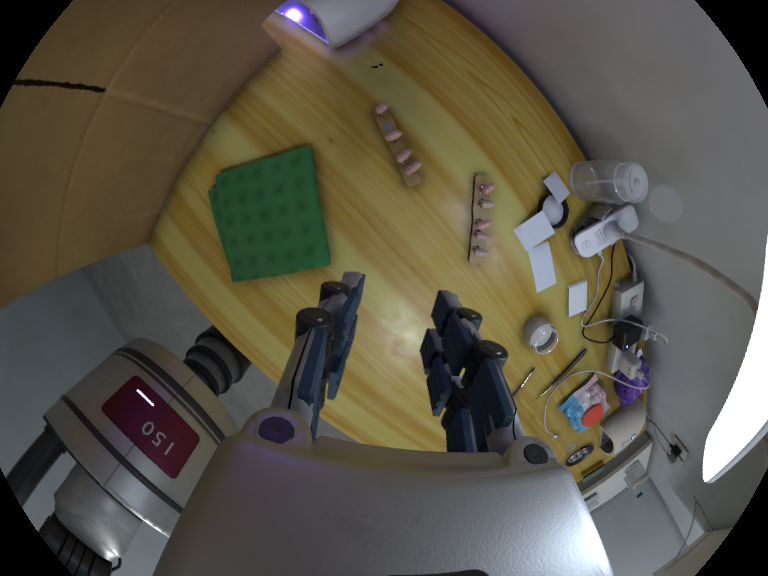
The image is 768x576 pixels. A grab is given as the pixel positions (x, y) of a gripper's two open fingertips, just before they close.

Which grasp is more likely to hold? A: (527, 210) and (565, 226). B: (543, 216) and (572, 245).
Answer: A

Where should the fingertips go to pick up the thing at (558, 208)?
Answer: [[531, 200], [565, 228]]

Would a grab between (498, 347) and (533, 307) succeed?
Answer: No

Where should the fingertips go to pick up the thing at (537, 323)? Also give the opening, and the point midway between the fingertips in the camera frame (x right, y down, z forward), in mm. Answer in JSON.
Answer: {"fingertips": [[515, 345], [547, 305]], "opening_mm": 80, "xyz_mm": [224, 58, 340]}

